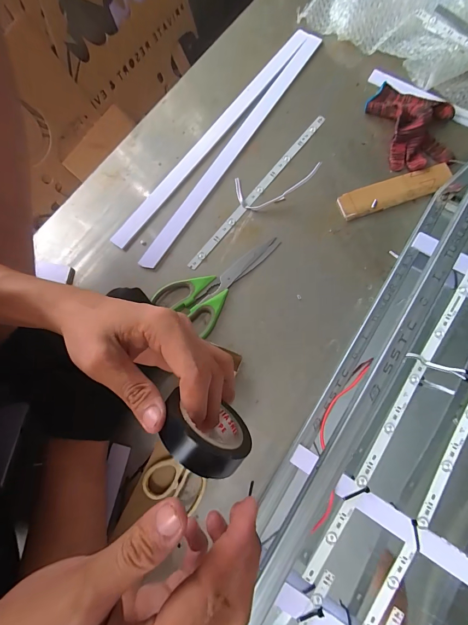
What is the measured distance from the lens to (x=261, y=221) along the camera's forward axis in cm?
51.0

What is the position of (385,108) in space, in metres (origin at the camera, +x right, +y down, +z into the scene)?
(0.260, -0.351, 0.531)

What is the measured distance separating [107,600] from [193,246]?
0.441 metres

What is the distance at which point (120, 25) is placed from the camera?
1.063 metres

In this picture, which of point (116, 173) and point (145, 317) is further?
point (116, 173)

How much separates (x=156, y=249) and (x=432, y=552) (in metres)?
0.559

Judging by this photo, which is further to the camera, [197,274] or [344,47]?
[344,47]

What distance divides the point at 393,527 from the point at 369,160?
1.777 feet

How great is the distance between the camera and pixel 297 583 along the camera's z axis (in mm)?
383

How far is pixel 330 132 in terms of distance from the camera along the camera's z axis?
0.545 m

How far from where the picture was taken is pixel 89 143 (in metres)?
1.157

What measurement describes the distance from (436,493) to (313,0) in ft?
2.749

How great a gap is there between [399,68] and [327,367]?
572 mm

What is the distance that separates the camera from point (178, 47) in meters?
1.258

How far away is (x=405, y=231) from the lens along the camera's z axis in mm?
499

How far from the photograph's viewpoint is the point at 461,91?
541mm

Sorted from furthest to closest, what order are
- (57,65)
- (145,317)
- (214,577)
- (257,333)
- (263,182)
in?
(57,65) > (263,182) > (257,333) > (145,317) > (214,577)

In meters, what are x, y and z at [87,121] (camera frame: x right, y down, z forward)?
(-0.525, -0.686, 1.109)

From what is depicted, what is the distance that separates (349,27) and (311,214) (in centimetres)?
36.7

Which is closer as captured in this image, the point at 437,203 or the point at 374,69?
the point at 437,203

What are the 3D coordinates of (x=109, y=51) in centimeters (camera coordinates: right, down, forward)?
(-43.3, -90.3, 107.1)

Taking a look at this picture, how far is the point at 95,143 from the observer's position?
3.849 ft

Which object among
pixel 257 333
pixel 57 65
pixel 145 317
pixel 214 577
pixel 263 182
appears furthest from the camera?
pixel 57 65
